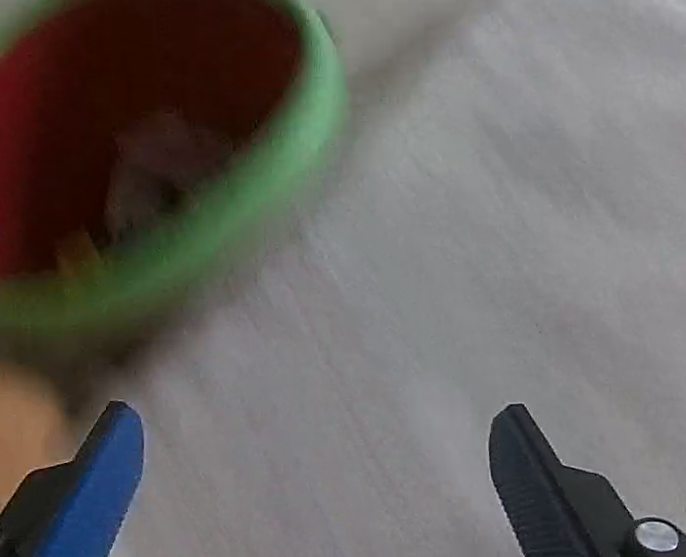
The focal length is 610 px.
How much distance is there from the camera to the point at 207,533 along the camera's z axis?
0.210 m

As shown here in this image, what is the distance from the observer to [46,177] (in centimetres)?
39.5

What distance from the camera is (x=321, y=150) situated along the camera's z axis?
0.251 meters

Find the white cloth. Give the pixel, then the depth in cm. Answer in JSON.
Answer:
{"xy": [657, 288], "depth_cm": 22.9}

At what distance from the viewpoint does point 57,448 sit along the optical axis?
0.233 metres

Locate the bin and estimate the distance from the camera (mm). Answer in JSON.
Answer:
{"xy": [314, 150], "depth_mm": 247}

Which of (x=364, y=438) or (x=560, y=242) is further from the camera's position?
(x=560, y=242)

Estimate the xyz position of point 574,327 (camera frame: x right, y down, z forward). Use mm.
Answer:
(92, 19, 228)

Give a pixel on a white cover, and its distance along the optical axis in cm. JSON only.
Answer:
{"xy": [608, 240], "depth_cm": 24.1}

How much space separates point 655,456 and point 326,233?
0.535 feet

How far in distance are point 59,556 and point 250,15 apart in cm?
31.7

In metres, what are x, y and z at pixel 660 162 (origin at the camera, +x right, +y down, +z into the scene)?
(0.150, -0.053, 0.253)

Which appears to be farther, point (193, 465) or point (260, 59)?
point (260, 59)

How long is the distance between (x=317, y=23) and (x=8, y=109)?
0.217 metres

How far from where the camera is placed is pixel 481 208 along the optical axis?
0.254 meters

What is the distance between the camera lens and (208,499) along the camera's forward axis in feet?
0.708

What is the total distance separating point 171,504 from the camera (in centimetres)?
21.6

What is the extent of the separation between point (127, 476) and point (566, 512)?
76mm

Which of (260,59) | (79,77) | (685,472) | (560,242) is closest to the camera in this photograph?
(685,472)

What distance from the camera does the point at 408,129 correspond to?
0.904 feet
